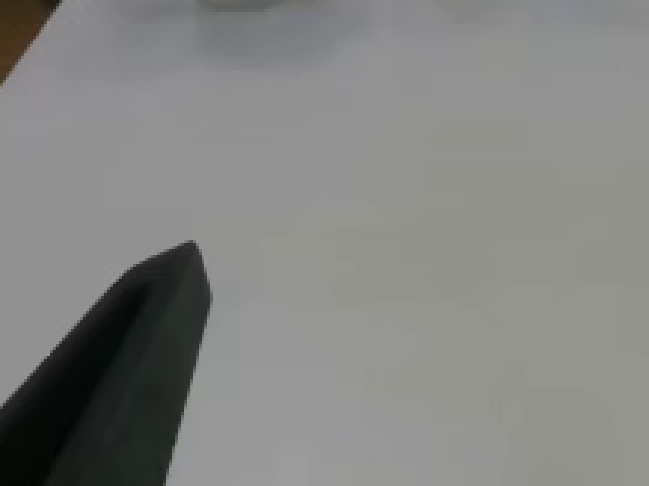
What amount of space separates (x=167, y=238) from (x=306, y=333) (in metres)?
0.082

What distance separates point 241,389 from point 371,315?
0.165ft

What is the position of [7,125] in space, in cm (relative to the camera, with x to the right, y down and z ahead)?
(-13.8, -5.1, 46.7)

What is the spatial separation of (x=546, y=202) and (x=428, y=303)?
0.227 ft

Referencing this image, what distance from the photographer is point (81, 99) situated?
476 millimetres

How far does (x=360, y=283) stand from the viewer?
342mm

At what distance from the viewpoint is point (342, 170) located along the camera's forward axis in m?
0.398

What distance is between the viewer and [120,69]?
49.5 centimetres

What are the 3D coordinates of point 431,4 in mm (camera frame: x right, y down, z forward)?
(57, -123, 502)

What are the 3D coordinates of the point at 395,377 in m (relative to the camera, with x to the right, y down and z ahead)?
(0.023, 0.043, 0.304)

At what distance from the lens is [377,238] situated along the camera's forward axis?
36.1 centimetres

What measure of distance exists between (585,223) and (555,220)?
0.011 meters

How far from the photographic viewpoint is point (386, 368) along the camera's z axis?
1.007 ft

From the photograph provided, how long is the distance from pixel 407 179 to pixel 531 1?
161 millimetres

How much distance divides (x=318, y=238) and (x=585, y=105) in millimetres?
135

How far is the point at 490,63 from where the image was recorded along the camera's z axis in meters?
0.447

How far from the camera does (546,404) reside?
28.3 centimetres

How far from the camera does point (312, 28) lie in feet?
1.646
